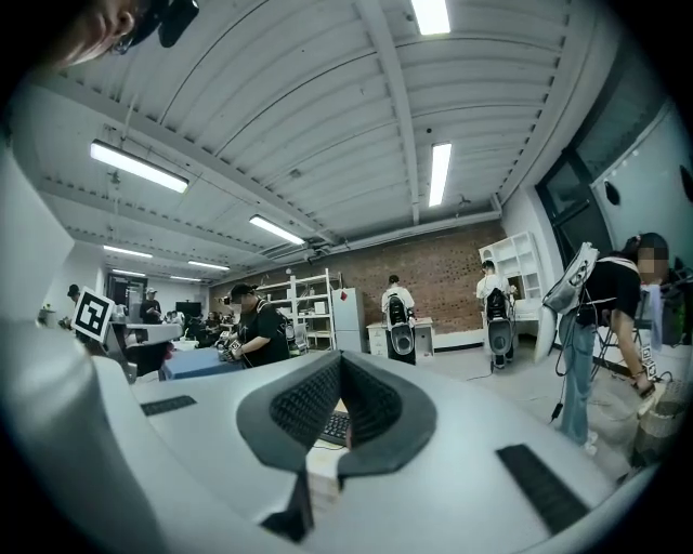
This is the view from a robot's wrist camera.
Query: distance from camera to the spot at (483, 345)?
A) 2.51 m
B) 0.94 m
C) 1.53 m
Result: A)
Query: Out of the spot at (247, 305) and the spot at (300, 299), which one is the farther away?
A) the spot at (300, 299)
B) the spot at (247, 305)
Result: A)
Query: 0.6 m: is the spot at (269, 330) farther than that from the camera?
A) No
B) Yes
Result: B)
